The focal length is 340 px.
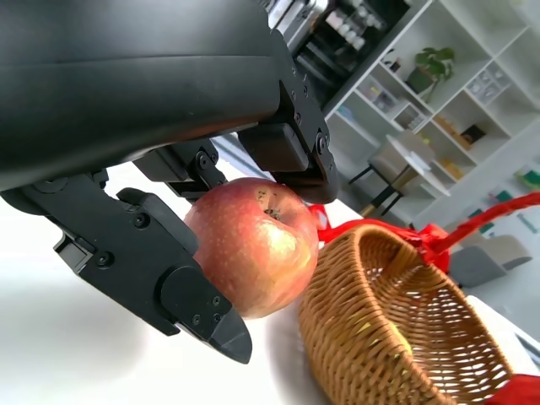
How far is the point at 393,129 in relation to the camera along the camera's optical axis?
3.517m

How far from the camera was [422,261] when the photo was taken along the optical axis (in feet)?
0.993

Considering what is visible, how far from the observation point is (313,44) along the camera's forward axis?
318.0cm

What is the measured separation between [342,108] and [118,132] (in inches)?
140.96

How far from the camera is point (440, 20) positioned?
3.158 metres

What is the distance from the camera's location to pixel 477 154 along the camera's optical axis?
3540 millimetres

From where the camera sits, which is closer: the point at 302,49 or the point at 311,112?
the point at 311,112

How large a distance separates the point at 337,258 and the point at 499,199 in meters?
3.515

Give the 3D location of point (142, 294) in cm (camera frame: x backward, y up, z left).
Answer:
(-9.2, -2.5, 3.7)

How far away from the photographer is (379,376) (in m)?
0.183

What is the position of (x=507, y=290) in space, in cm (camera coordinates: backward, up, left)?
(-260.6, -69.5, -183.3)

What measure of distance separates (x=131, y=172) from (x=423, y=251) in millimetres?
264

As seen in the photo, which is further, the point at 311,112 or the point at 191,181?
the point at 191,181

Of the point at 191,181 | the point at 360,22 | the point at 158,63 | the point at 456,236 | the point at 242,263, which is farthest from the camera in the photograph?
the point at 360,22

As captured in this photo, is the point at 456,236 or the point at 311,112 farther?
the point at 456,236

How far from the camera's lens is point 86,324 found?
17.1cm

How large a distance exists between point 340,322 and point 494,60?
12.355 ft

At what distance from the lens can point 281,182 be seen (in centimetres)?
16.2

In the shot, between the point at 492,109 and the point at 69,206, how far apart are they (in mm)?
4141

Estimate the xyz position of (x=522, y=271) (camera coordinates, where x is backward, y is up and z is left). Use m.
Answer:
(-2.586, -0.538, -1.938)

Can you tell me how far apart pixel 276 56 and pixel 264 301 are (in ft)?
0.296

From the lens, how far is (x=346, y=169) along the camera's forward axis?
375.1 centimetres

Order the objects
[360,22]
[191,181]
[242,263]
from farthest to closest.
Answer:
[360,22], [191,181], [242,263]
